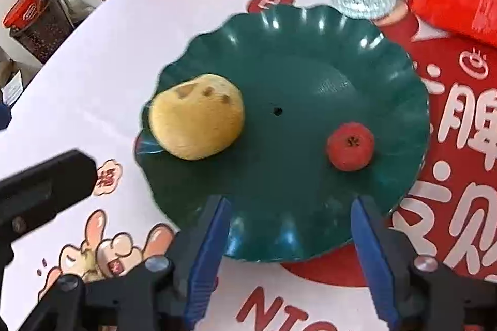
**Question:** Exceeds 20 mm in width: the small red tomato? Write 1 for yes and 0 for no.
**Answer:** 1

